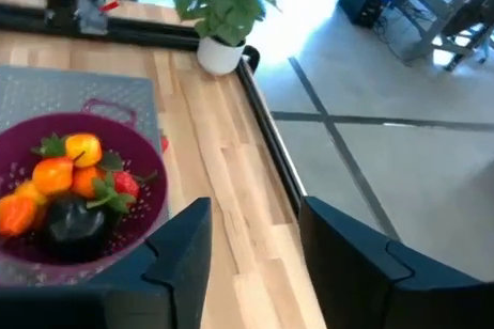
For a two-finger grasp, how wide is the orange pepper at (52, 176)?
Around 3.1 cm.

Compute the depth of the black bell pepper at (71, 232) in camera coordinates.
Around 26.2 cm.

